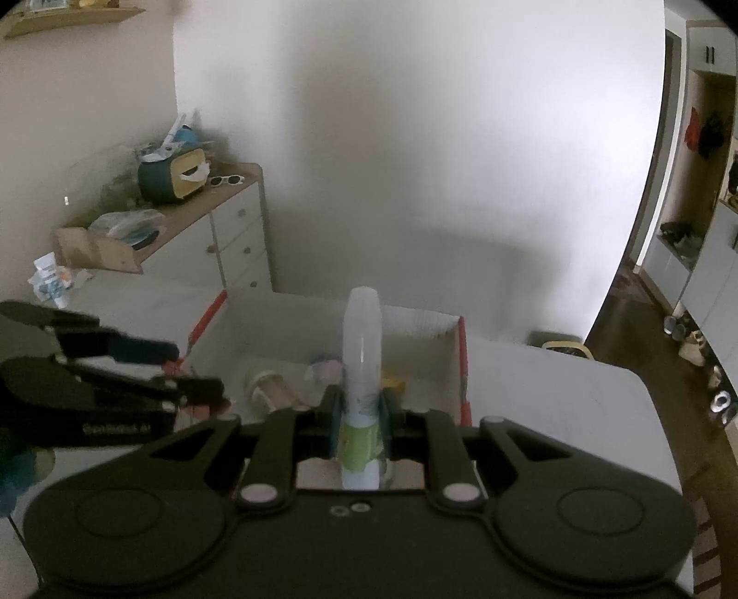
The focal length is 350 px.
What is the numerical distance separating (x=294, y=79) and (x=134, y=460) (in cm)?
108.6

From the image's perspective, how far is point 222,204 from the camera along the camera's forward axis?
34.20 inches

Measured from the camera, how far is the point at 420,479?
305mm

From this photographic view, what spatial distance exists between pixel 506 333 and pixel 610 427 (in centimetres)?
91.5

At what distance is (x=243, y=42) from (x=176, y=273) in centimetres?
76.3

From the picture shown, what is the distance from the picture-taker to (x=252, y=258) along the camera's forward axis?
1095mm

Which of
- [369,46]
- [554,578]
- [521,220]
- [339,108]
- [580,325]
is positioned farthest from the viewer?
[580,325]

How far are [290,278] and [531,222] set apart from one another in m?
0.886

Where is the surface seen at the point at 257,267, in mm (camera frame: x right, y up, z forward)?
(-367, 162, 1149)

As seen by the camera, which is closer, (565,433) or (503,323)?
(565,433)

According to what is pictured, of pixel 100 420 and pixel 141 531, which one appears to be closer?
pixel 141 531

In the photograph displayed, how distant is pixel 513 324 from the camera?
46.79 inches

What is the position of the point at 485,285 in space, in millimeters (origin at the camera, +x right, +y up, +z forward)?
(421, 98, 1125)

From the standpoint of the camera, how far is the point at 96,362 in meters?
0.406

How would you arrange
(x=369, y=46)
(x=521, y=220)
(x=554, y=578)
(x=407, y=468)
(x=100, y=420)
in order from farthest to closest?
(x=521, y=220) > (x=369, y=46) > (x=407, y=468) > (x=100, y=420) > (x=554, y=578)

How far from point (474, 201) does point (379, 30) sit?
0.591m

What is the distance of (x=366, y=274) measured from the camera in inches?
47.58

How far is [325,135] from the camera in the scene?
37.03 inches

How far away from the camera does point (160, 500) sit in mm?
52

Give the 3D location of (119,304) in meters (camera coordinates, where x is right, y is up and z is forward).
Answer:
(-0.450, 0.019, 0.519)

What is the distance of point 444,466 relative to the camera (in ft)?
0.235

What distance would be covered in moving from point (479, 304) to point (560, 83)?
2.623 ft

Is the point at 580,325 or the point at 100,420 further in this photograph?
the point at 580,325
